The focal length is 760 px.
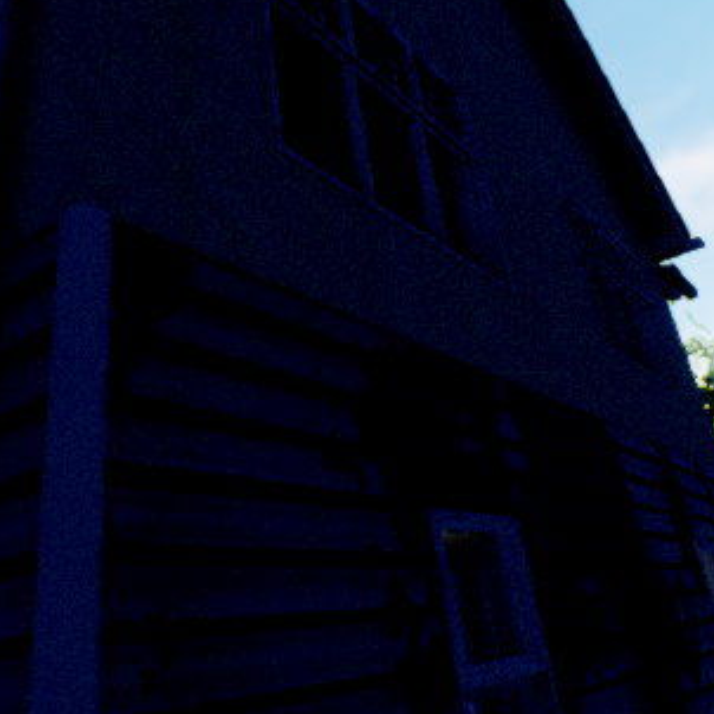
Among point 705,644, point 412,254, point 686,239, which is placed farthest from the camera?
point 686,239

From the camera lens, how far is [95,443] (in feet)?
7.93

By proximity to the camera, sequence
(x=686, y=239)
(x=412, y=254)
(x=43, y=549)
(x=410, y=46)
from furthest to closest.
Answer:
(x=686, y=239) > (x=410, y=46) > (x=412, y=254) > (x=43, y=549)

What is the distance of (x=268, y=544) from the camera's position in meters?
2.97

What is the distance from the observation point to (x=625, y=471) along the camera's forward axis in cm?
693

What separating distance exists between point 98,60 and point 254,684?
2.40 metres

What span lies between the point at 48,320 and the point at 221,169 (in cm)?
116

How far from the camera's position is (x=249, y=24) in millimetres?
3983

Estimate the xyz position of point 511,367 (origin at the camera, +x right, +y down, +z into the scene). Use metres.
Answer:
(1.09, 0.03, 5.55)

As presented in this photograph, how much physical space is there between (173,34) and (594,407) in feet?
16.1

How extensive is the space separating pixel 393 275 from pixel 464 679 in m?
2.07

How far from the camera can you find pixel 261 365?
127 inches

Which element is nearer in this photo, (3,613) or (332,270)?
(3,613)

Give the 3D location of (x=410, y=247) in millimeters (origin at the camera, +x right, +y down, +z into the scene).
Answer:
(331, -730, 4796)

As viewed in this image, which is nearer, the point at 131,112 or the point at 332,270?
the point at 131,112

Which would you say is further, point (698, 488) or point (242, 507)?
point (698, 488)

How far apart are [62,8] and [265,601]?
262 cm

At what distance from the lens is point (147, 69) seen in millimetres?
3146

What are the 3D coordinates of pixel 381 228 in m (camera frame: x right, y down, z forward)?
(0.14, -0.81, 4.55)

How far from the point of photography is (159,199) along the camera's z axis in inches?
117

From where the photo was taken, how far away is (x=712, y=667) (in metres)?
7.07

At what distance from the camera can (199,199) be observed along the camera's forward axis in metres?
3.19

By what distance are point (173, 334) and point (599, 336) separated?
580cm
